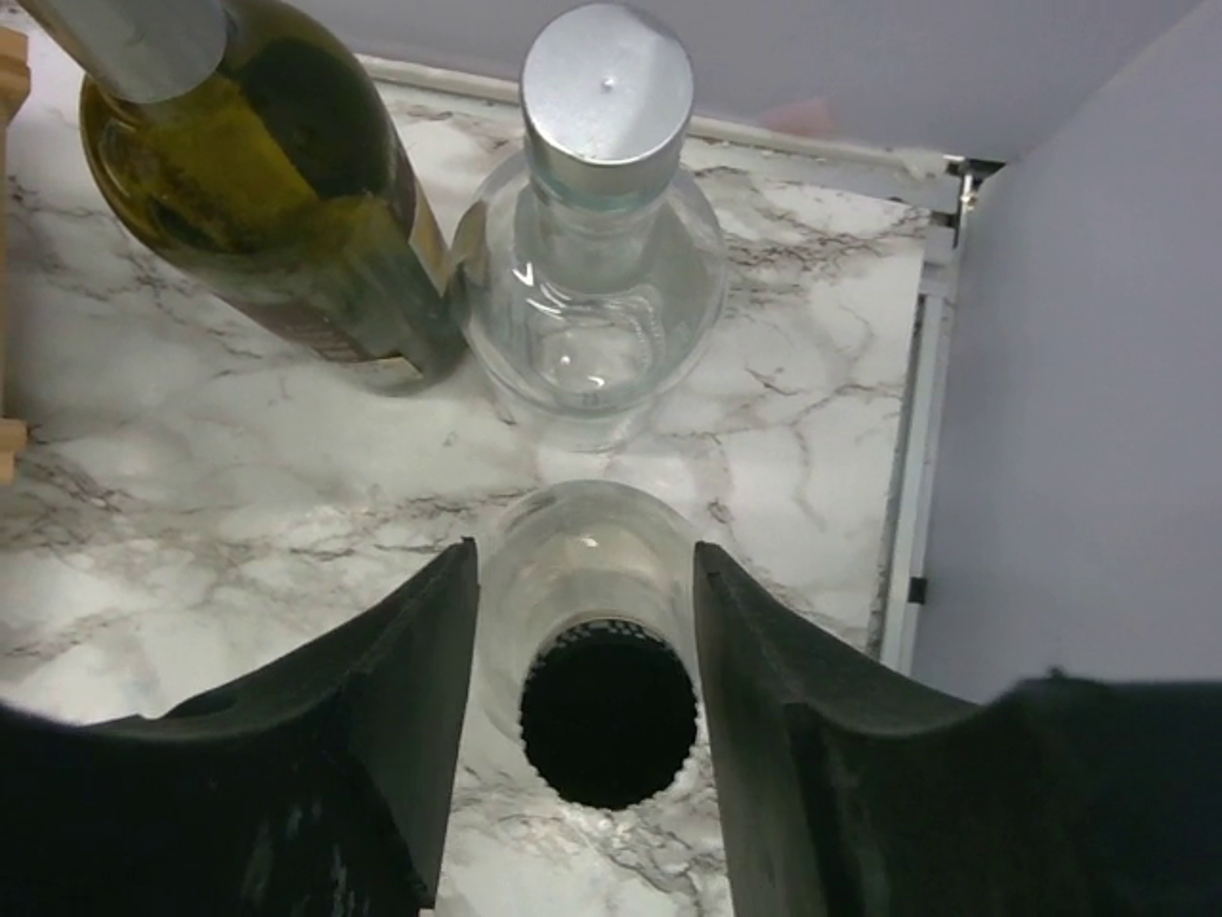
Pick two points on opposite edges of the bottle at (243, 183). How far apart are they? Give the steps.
True size ≈ 6.8 cm
Opposite edges: (135, 232), (388, 119)
Size in pixels = √((388 - 135)² + (232 - 119)²) = 277 px
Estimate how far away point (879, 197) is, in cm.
39.9
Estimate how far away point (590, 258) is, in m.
0.19
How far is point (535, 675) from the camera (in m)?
0.12
